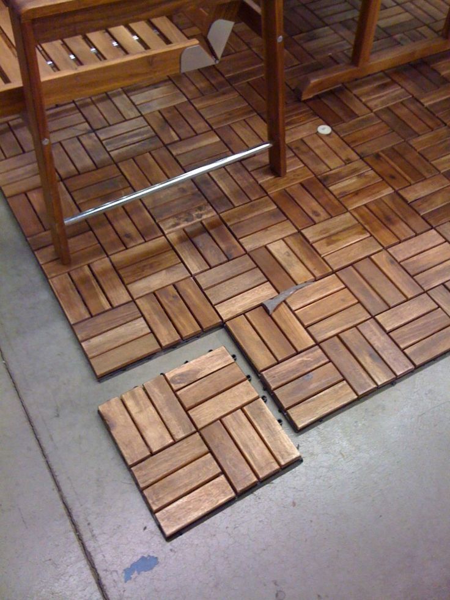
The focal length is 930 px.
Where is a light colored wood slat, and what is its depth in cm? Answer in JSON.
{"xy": [195, 506], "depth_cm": 174.3}
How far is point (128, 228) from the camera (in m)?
2.151
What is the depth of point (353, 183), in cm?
227.3
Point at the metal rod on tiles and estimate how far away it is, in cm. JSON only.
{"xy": [167, 184], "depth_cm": 210.5}
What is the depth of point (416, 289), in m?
2.056
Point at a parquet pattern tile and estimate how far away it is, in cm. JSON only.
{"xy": [195, 438], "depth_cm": 181.9}
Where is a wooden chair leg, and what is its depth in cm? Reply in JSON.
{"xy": [40, 134], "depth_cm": 184.2}
